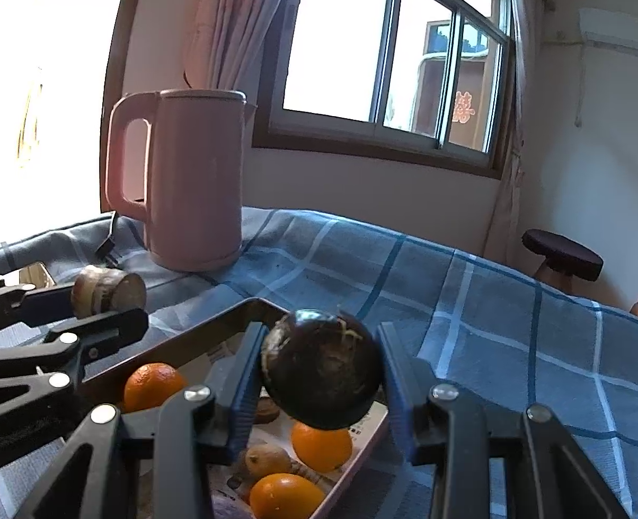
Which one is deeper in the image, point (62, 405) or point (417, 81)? Point (417, 81)
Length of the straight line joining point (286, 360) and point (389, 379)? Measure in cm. About 3.2 centimetres
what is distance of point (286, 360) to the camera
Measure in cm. About 9.8 centimetres
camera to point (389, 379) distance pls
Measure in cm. About 9.2 centimetres
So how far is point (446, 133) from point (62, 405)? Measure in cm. About 199.3 centimetres
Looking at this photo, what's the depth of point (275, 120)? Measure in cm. About 115.1 centimetres
